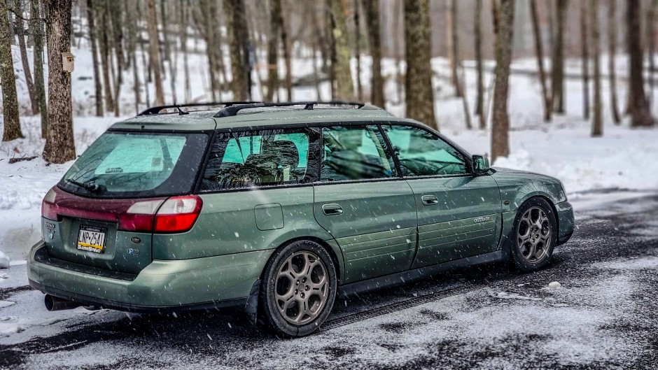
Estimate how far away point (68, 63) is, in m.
9.812
